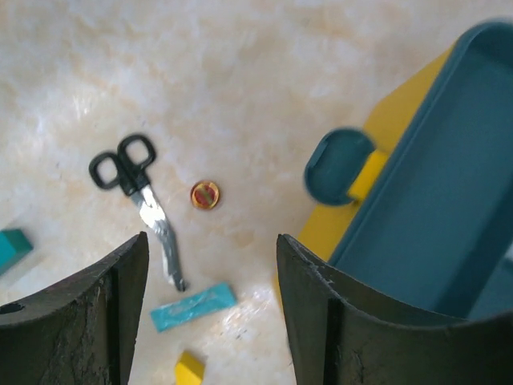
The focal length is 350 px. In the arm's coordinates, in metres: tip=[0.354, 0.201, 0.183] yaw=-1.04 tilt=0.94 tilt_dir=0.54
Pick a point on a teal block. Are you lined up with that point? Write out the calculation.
Teal block: pixel (7, 246)
Spot straight below the gripper: (217, 231)
Gap right in the image ≈ -0.179 m
Gap up in the image ≈ -0.013 m
Image right, in the arm's axes = (cos(yaw), sin(yaw)) = (cos(-1.04), sin(-1.04)) = (0.506, -0.862)
Image up, in the arm's axes = (-sin(yaw), cos(yaw)) = (0.862, 0.506)
Move = gap right · image right + gap up · image up = -0.179 · (0.506, -0.862) + (-0.013) · (0.862, 0.506) = (-0.102, 0.148) m
Goal = tip + move = (0.354, 0.201) + (-0.102, 0.148) = (0.252, 0.349) m
Length of the move = √((-0.102)² + 0.148²) = 0.180 m
Lined up (within 0.02 m)? 0.180 ≥ 0.02, so no
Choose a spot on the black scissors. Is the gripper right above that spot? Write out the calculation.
Black scissors: pixel (132, 180)
Spot straight below the gripper: (217, 231)
Gap right in the image ≈ -0.076 m
Gap up in the image ≈ 0.046 m
Image right, in the arm's axes = (cos(yaw), sin(yaw)) = (cos(-1.04), sin(-1.04)) = (0.506, -0.862)
Image up, in the arm's axes = (-sin(yaw), cos(yaw)) = (0.862, 0.506)
Move = gap right · image right + gap up · image up = -0.076 · (0.506, -0.862) + 0.046 · (0.862, 0.506) = (0.001, 0.089) m
Goal = tip + move = (0.354, 0.201) + (0.001, 0.089) = (0.355, 0.290) m
Length of the move = √(0.001² + 0.089²) = 0.089 m
Lined up (within 0.02 m)? 0.089 ≥ 0.02, so no
